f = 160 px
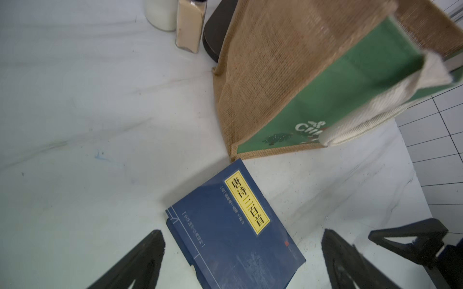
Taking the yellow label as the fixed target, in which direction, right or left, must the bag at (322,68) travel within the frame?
left
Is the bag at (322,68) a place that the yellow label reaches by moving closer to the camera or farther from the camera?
closer
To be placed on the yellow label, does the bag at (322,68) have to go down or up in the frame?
down
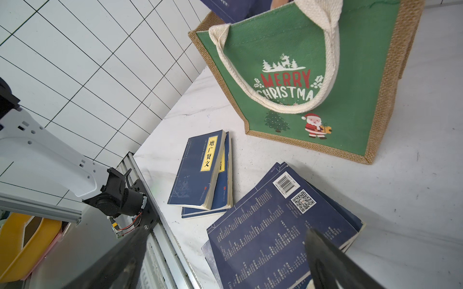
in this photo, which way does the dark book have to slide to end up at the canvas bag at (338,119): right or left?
right
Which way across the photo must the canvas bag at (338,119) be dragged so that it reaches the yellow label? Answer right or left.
left
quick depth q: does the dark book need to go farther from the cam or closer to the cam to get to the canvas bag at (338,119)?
closer
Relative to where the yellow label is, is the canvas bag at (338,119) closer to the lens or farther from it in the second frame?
closer
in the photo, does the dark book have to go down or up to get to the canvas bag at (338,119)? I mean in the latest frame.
up
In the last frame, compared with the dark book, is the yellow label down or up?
up
